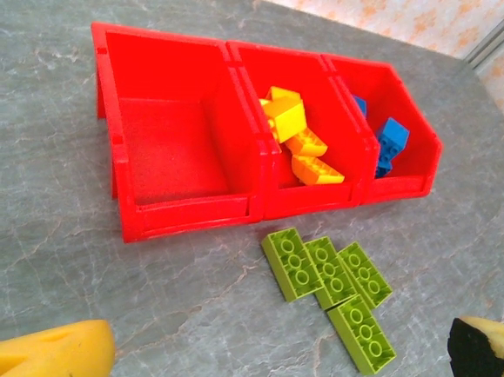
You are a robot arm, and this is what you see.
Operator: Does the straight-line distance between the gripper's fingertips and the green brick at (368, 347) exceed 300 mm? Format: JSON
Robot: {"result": false}
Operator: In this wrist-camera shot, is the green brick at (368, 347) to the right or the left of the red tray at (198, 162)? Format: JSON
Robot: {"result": "right"}
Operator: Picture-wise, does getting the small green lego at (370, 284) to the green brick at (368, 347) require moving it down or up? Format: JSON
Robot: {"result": "down"}
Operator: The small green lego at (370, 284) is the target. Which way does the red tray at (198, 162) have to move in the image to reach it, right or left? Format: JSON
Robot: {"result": "right"}
